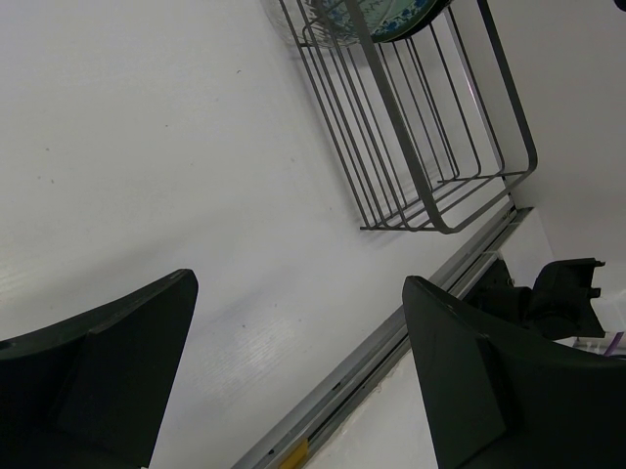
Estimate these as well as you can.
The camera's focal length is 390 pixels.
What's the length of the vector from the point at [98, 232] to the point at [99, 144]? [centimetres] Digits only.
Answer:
6.1
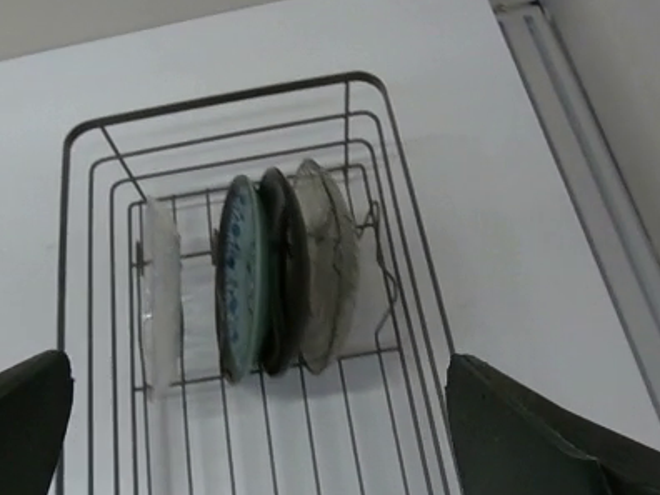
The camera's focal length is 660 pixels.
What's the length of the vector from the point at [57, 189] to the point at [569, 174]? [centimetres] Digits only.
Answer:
46.8
